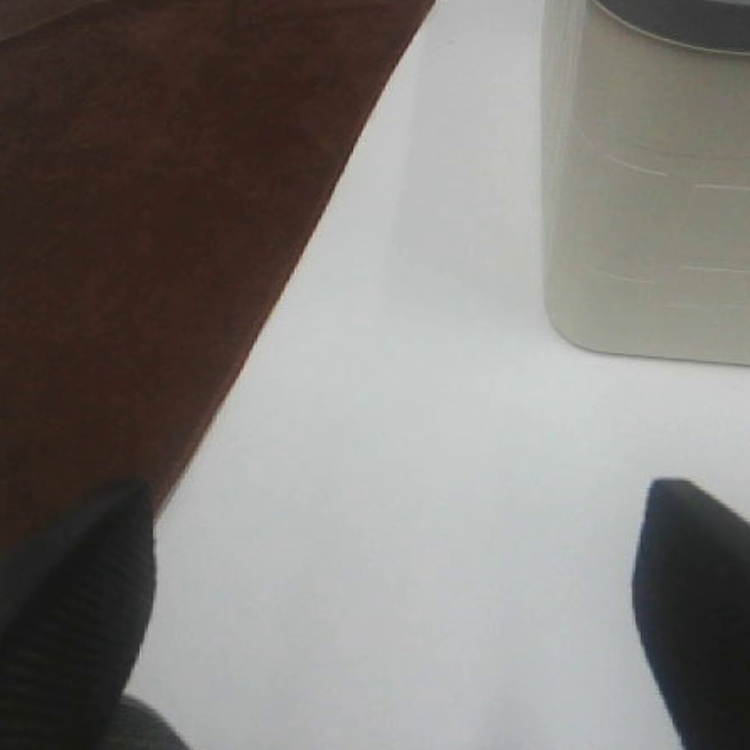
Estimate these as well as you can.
1. Relative to the gripper, how far over to the left or right is the beige bin located at (740, 91)?
Something like 12.3 centimetres to the right.
2. gripper cam: up or down to line up with the beige bin located at (740, 91)?
The gripper should go up.
3. How far ahead of the fingertips, in the direction they point, is the beige bin located at (740, 91)?
About 19.8 centimetres, forward only.
